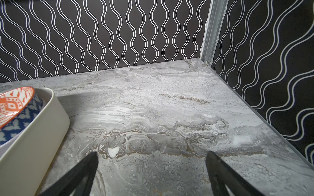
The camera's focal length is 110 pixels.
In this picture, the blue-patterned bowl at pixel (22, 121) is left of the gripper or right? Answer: left
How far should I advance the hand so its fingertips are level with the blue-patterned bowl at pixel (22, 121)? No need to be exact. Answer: 0.07 m
